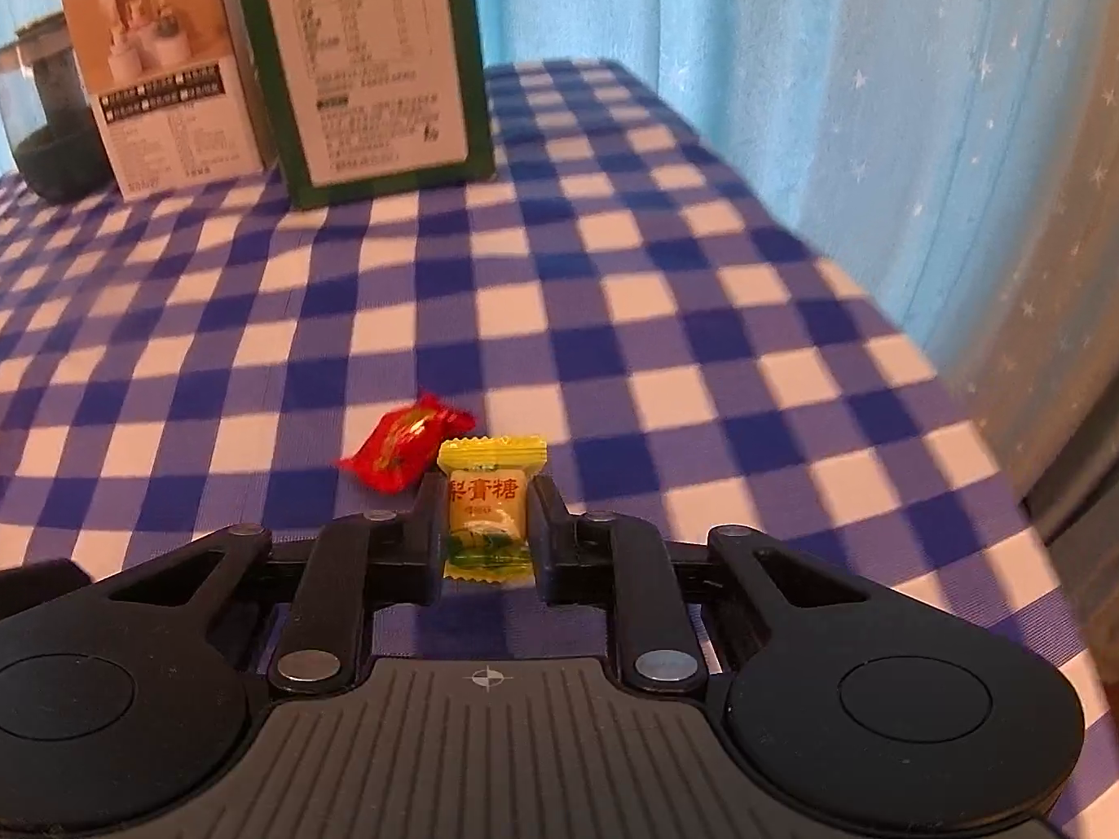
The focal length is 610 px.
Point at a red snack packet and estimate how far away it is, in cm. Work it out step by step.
Pixel: (404, 443)
Edge pixels: (362, 482), (445, 405)
Apparent span = sqrt((445 - 362)^2 + (482 - 405)^2) = 113 px
Physical span ≈ 4.0 cm
Depth = focal length * physical span / apparent span = 610 * 4.0 / 113 = 21.6 cm
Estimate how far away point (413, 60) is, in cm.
30.3
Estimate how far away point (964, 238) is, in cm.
61.6
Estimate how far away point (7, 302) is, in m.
0.325
